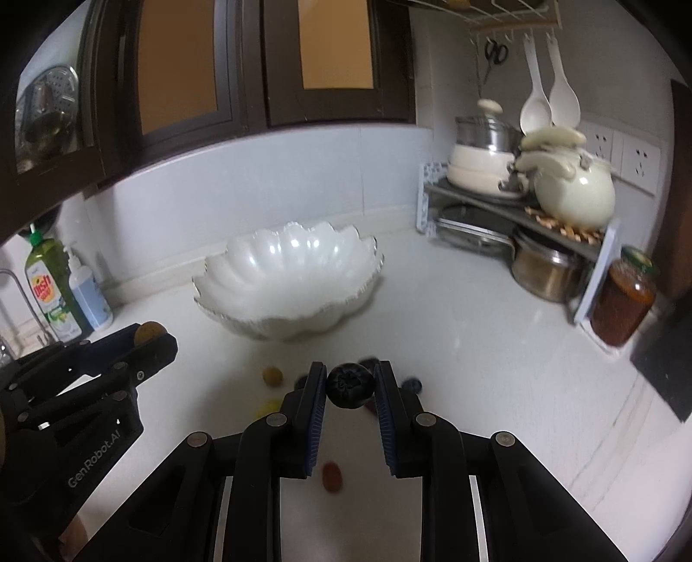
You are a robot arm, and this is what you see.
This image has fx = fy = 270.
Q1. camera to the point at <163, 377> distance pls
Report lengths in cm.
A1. 28.3 cm from the camera.

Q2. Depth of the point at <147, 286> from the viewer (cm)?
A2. About 44.4 cm.

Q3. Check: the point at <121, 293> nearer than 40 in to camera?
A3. yes

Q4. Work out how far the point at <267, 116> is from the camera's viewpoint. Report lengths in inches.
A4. I'd estimate 17.3 in.

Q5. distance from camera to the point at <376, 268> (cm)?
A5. The point at <376, 268> sits about 35.0 cm away.

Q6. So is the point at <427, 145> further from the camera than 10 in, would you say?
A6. yes

